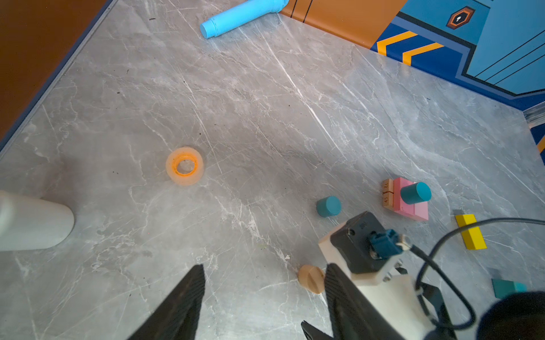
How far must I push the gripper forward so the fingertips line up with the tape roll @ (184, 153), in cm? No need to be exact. 20 centimeters.
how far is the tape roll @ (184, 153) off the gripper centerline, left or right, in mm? 118 millimeters to the left.
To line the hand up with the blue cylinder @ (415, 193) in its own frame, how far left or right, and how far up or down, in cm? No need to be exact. 25 centimeters to the right, 9 centimeters down.
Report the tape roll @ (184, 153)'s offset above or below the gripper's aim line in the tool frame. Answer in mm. 25 millimeters down.
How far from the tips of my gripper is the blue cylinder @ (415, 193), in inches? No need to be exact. 13 inches.
